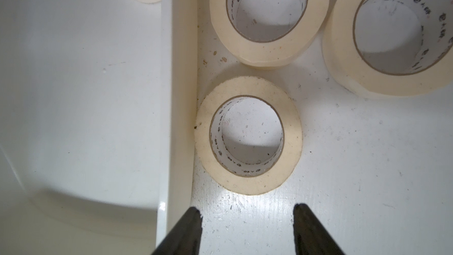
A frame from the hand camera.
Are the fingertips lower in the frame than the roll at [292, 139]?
Yes.

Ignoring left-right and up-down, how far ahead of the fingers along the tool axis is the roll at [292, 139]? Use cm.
8.5 cm.

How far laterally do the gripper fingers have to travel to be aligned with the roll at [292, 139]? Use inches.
Right by 1.7 in.

